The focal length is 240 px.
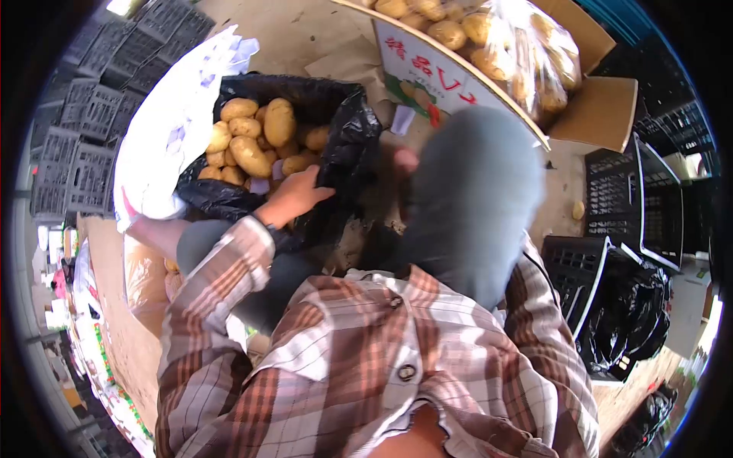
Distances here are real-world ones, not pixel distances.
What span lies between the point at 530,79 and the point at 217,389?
57.4 centimetres

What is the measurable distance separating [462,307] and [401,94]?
0.65 meters

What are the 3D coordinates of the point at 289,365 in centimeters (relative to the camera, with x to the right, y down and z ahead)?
(-5.9, 9.0, 14.9)

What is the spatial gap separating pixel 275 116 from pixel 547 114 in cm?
60.4

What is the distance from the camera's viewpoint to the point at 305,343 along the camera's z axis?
0.17 metres

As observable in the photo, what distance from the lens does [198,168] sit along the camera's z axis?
52.5 centimetres

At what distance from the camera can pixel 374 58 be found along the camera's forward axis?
675 millimetres

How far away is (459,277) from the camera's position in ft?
0.84

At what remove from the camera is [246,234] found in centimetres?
27.7

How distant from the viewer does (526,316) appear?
0.27 metres

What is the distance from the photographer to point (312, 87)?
16.05 inches

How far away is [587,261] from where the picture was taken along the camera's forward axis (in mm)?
373

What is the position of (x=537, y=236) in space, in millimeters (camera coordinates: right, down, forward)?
(525, -19, 602)

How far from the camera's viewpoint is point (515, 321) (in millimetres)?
280

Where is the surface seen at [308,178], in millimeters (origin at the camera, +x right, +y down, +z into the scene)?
(-100, -104, 361)
